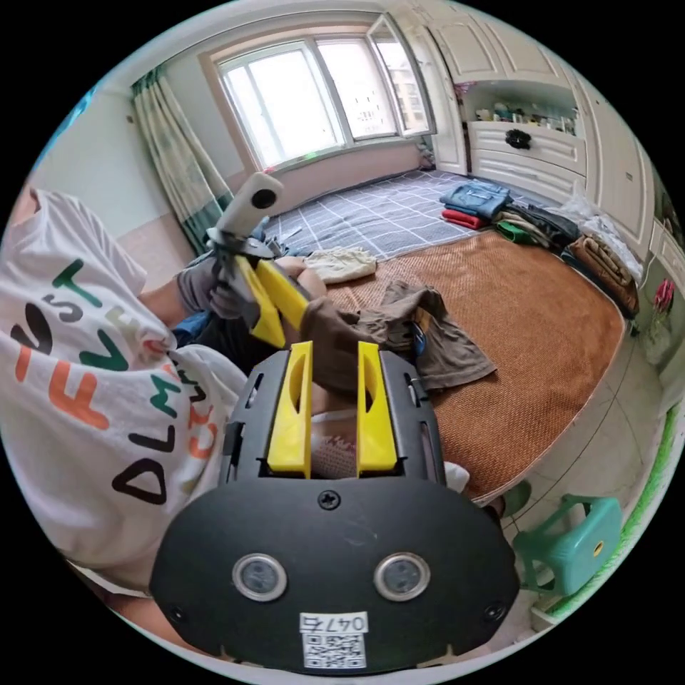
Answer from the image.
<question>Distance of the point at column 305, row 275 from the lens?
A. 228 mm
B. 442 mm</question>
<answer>B</answer>
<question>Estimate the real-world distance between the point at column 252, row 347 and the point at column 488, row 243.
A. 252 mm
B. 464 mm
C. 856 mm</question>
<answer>C</answer>
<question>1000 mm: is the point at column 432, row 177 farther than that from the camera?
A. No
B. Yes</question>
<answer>B</answer>
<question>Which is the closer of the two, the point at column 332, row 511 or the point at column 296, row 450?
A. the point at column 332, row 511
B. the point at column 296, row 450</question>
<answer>A</answer>
